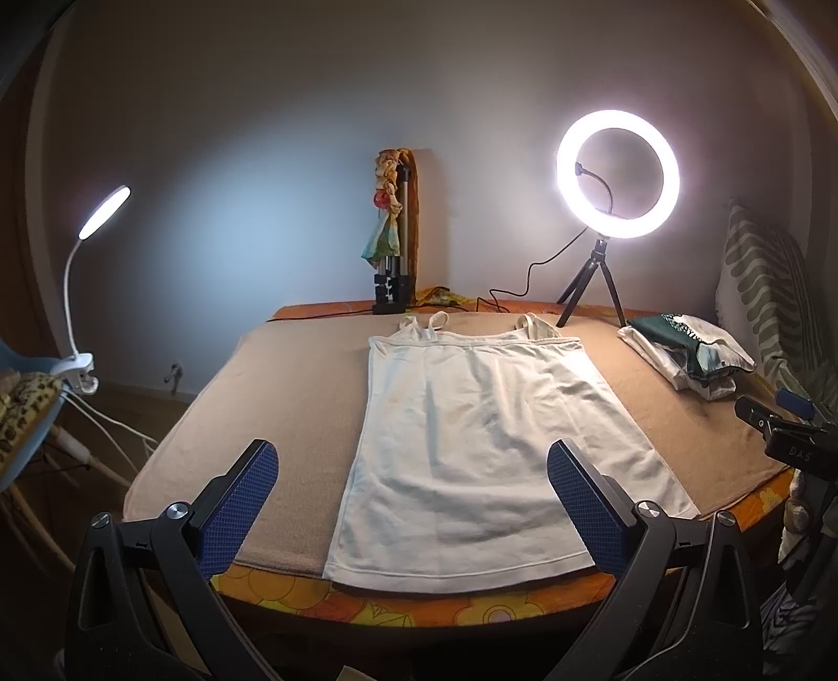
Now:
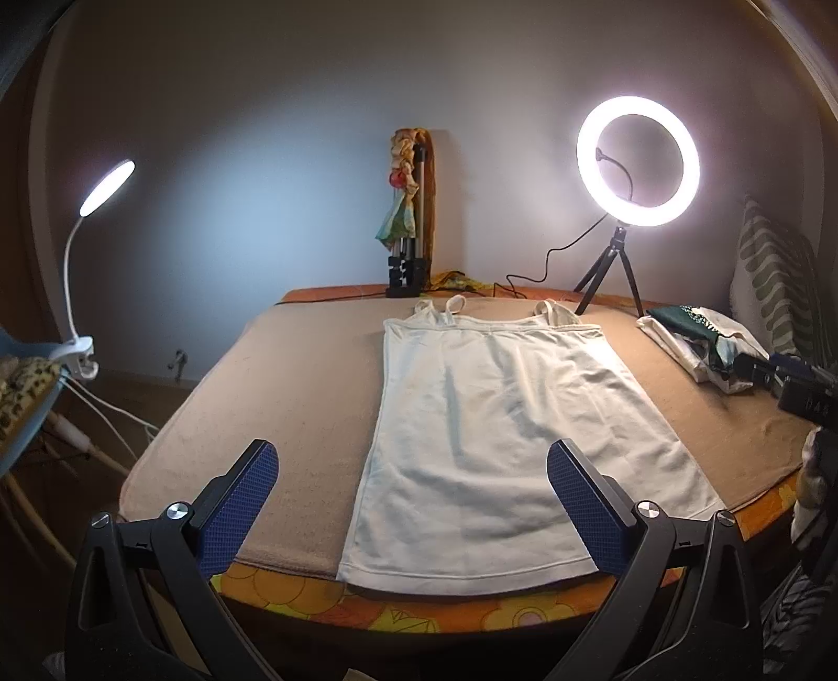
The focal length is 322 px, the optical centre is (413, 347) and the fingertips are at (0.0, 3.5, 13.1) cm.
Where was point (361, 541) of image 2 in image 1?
[344, 544]
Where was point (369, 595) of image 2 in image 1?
[352, 592]
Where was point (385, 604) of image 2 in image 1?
[366, 600]
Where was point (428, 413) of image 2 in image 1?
[408, 426]
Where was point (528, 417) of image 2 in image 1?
[502, 429]
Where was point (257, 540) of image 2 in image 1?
[252, 542]
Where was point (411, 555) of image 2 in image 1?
[390, 555]
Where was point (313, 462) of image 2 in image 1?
[302, 470]
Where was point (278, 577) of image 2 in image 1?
[271, 576]
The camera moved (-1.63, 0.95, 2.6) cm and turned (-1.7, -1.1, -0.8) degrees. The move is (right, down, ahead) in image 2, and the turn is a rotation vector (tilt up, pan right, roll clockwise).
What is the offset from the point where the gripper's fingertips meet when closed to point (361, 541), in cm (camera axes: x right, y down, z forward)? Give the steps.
In image 1: (344, 544)
Lens distortion: too large to triangulate
Depth by eye ≈ 22.6 cm
Right of the camera ≈ -4.3 cm
Down from the camera ≈ 15.9 cm
Offset = (right, down, depth) − fingertips = (-4.3, 15.9, 22.6) − (0.0, 3.5, 13.1) = (-4.3, 12.4, 9.5) cm
Between the fingers? no
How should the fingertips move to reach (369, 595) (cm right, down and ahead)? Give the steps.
In image 1: (352, 592)
Lens distortion: too large to triangulate
Depth by eye ≈ 18.8 cm
Right of the camera ≈ -3.3 cm
Down from the camera ≈ 18.8 cm
Offset = (right, down, depth) − fingertips = (-3.3, 18.8, 18.8) − (0.0, 3.5, 13.1) = (-3.3, 15.3, 5.7) cm
Between the fingers? no
